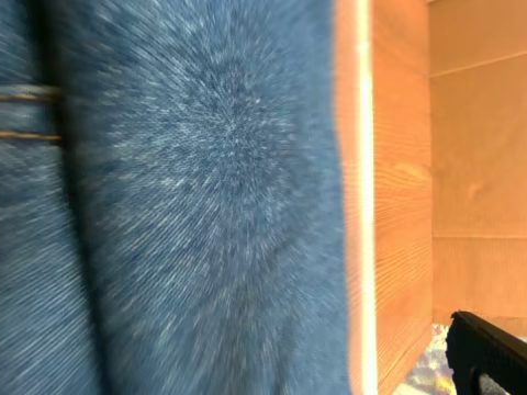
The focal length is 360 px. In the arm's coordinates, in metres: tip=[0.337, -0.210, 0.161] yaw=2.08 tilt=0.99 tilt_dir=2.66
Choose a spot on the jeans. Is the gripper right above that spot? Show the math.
Jeans: pixel (60, 169)
Going straight down, the gripper lands at: (36, 259)
Offset right in the picture ≈ 0.011 m
Offset up in the picture ≈ 0.052 m
Picture right, in the arm's axes = (cos(yaw), sin(yaw)) = (cos(2.08), sin(2.08)) = (-0.487, 0.873)
Picture up, in the arm's axes = (-sin(yaw), cos(yaw)) = (-0.873, -0.487)
Move = offset right × picture right + offset up × picture up = 0.011 × (-0.487, 0.873) + 0.052 × (-0.873, -0.487) = (-0.051, -0.016) m
New position = tip + move = (0.337, -0.210) + (-0.051, -0.016) = (0.286, -0.226) m
Distance to move = √((-0.051)² + (-0.016)²) = 0.053 m
Lined up (within 0.02 m)? 0.053 ≥ 0.02, so no
